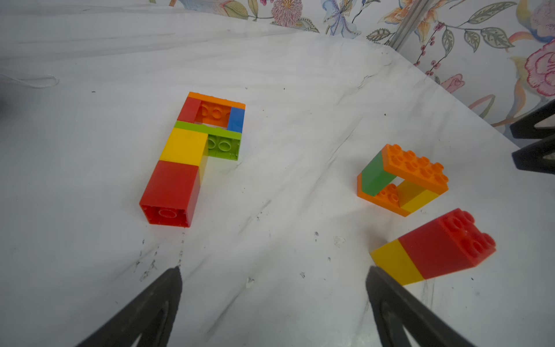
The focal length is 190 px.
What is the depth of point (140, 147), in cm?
19.6
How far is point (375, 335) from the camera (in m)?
0.15
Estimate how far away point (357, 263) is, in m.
0.18
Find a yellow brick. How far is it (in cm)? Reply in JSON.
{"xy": [390, 257], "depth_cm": 17.1}
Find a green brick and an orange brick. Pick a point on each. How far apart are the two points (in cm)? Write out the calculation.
Green brick: at (376, 178), depth ≈ 20.4 cm
Orange brick: at (415, 169), depth ≈ 18.7 cm
Difference across the image ≈ 3.0 cm
Depth difference = 20.4 - 18.7 = 1.7 cm
Total distance = √(difference across the image² + depth difference²) = √(3.0² + 1.7²) = 3.4 cm
